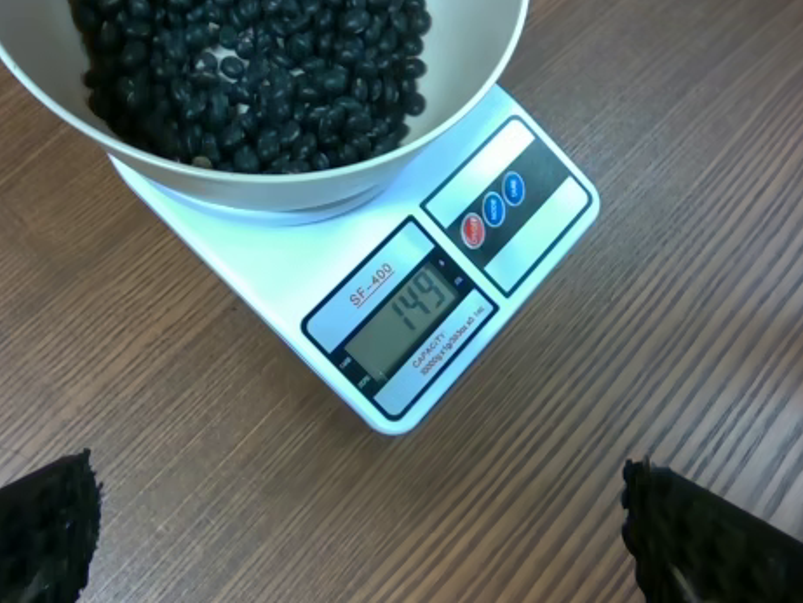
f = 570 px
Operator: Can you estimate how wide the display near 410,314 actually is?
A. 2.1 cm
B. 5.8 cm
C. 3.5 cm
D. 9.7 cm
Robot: A
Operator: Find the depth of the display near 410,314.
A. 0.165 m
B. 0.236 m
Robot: B
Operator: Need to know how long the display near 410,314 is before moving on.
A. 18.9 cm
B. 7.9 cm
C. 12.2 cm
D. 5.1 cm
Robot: D
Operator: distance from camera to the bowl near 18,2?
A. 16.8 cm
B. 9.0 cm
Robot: A
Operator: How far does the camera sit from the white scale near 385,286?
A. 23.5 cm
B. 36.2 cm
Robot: A
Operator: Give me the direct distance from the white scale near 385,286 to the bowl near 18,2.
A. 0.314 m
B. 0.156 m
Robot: B
